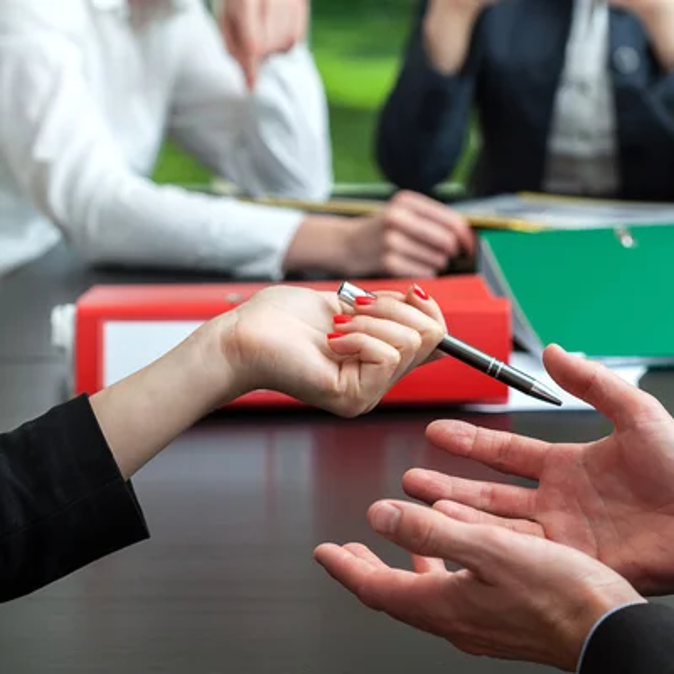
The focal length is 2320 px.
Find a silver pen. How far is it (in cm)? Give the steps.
Location: (472, 356)
Endpoints: (341, 287), (560, 403)
Apparent span = sqrt((560 - 341)**2 + (403 - 287)**2) = 248 px
Physical span ~ 13.5 cm
Distance from the camera = focal length * physical span / apparent span = 2320 * 13.5 / 248 = 126.3 cm
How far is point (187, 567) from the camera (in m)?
1.239
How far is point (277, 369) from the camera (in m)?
1.210
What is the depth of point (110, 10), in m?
2.044
